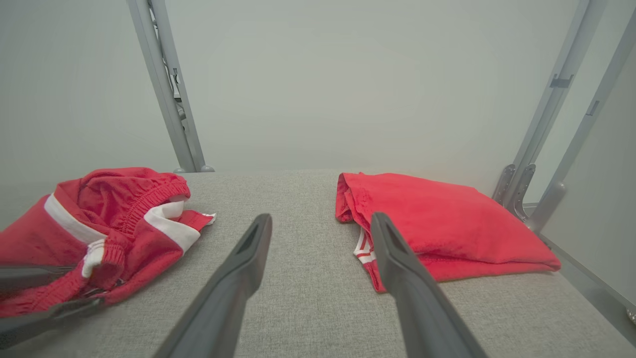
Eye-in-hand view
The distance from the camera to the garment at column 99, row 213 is 0.202m.
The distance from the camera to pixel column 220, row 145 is 0.698m.
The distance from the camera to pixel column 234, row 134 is 0.681m.
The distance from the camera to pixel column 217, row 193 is 0.345m.
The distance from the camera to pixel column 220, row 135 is 0.682m.
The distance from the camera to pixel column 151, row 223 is 0.198m.
